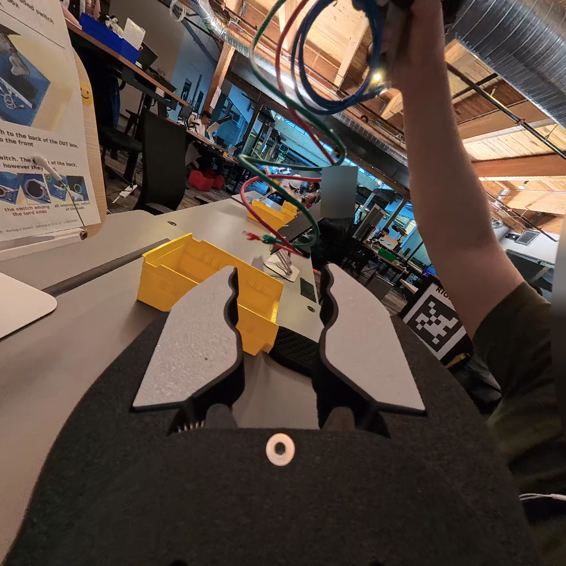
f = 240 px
Is the table at (76,330) less than 0.5 m away from where the picture was taken? (Y/N)
Y.
Is the black-and-white marker board at (434,321) at less than 0.5 m from the camera? (Y/N)
N.
the white instruction sheet at (39,128) further than 0.2 m from cam
(Y/N)
Y.
What's the extra depth of point (194,189) beyond point (452,210) (metres)?
4.115
